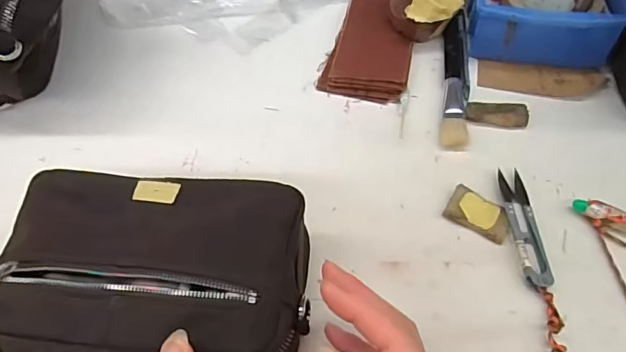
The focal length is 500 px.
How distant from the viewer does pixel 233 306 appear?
26.0 centimetres

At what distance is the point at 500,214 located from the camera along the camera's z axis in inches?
14.72

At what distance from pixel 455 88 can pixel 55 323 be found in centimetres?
35.6

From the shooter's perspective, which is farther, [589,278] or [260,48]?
[260,48]

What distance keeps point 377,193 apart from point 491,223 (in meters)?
0.089

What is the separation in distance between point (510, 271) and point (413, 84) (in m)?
0.201

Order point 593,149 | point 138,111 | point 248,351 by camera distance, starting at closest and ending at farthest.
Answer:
point 248,351 → point 593,149 → point 138,111

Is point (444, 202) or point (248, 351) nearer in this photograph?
point (248, 351)

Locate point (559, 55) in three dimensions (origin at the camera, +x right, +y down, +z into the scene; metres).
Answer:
(0.231, -0.113, 0.466)

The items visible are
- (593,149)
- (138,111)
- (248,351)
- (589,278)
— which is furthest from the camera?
(138,111)

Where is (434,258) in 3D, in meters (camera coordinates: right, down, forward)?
(0.088, 0.059, 0.359)

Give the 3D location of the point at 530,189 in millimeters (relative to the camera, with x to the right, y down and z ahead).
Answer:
(172, 11, 393)

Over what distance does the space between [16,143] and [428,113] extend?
36.4 cm

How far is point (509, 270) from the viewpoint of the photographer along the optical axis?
348mm

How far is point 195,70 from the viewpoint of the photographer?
0.494 metres

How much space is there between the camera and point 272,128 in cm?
44.1

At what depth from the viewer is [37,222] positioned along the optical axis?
29.9 cm

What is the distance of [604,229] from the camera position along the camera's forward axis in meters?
0.364

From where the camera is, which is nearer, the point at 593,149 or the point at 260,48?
the point at 593,149

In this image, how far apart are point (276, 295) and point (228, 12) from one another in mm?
364

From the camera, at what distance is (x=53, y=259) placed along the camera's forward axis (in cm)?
27.6

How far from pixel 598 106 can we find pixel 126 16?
474mm

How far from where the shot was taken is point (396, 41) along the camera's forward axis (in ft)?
1.585
